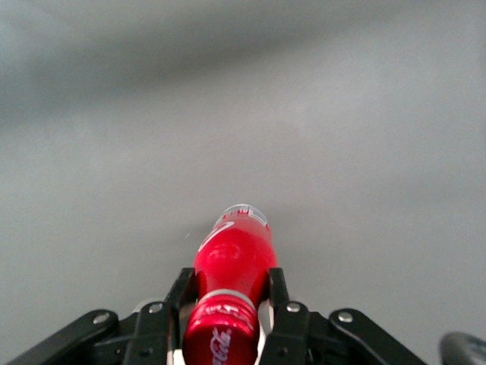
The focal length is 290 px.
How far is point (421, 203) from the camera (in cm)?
47.9
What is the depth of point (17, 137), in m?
0.488
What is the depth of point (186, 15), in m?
0.448
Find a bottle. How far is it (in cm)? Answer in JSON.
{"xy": [233, 255], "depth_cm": 13.7}
